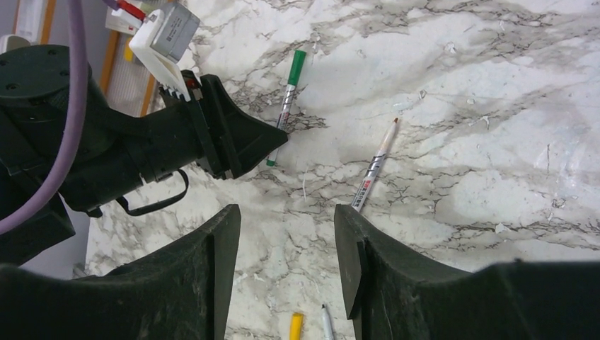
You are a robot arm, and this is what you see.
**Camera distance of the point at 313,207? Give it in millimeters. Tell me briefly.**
Seen from the camera, the point at 313,207 lies at a depth of 347 millimeters.

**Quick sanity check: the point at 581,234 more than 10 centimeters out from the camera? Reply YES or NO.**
YES.

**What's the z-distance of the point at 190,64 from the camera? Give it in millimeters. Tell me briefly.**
From where the picture was taken, the point at 190,64 is about 478 millimeters away.

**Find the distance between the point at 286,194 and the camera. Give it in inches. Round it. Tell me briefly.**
Relative to the camera, the point at 286,194 sits at a depth of 15 inches.

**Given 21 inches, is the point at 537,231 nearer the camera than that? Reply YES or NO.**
YES.

